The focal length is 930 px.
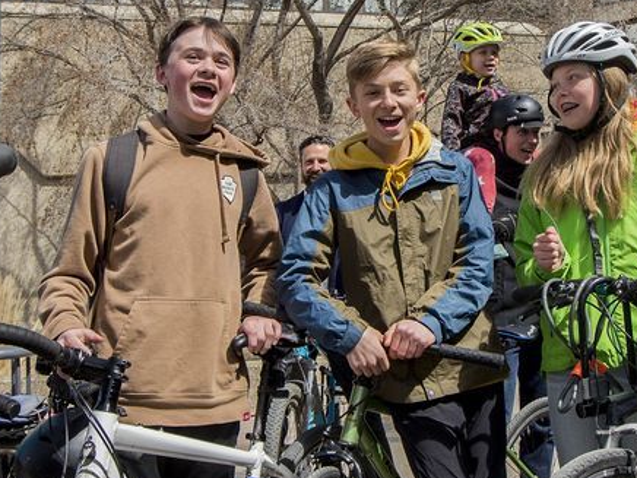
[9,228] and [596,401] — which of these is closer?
[596,401]

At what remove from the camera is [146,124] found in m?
3.10

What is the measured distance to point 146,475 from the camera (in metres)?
2.73

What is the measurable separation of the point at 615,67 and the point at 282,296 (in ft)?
4.60

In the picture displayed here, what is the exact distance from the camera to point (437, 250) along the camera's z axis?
120 inches

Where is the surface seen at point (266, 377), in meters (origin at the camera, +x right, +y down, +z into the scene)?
(-0.20, 0.54, 3.64)

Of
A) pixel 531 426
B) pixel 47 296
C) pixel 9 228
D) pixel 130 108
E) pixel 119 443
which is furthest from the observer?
pixel 9 228

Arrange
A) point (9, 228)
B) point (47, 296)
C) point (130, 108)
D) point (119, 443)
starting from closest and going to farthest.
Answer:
1. point (119, 443)
2. point (47, 296)
3. point (130, 108)
4. point (9, 228)

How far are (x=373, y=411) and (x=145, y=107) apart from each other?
10.8 meters

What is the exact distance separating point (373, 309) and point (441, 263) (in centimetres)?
27

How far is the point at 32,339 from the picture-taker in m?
2.32

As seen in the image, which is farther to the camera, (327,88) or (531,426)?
(327,88)

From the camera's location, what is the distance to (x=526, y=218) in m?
3.33

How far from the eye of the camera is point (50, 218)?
1711 cm

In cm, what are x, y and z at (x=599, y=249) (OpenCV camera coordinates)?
(95, 3, 312)

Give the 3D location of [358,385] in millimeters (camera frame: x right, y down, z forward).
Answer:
(128, 462, 2931)

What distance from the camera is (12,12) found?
14.7 m

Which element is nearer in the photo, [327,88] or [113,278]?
[113,278]

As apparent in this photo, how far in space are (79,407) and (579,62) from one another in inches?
79.0

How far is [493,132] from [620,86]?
7.98ft

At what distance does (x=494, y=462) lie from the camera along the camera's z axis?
9.64 feet

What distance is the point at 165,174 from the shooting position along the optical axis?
3.01 metres

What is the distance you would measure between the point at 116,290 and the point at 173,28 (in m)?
0.95
